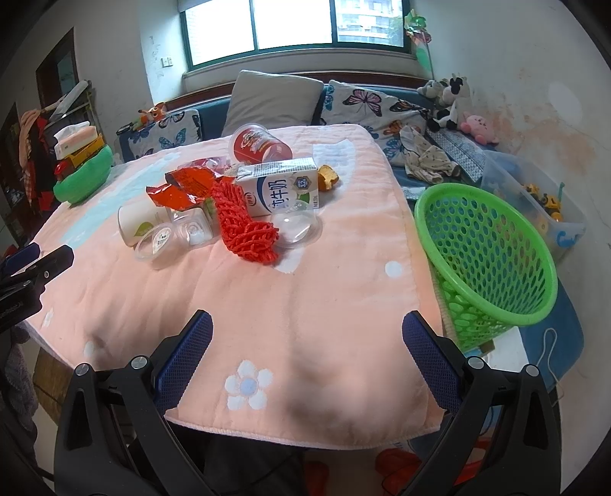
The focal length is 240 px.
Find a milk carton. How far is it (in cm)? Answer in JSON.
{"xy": [272, 186], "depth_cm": 29.7}
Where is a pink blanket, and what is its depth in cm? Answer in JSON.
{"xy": [308, 360], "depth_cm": 18.1}
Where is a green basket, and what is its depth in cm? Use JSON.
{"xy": [495, 269], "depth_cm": 35.6}
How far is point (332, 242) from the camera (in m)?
0.28
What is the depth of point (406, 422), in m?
0.13
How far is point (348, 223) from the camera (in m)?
0.30
